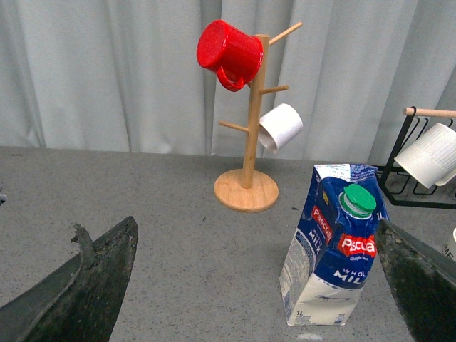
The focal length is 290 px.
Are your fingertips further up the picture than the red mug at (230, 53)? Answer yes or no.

No.

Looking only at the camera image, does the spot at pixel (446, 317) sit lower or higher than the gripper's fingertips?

The spot at pixel (446, 317) is lower in the camera image.

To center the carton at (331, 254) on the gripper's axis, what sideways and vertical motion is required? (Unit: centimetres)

Move 9.0 centimetres right and 13.0 centimetres down.

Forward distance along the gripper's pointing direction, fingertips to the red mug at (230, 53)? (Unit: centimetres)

Approx. 32.5 centimetres.

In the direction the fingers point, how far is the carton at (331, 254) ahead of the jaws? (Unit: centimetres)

Estimated 11.7 centimetres.

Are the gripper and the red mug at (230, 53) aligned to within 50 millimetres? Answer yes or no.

yes

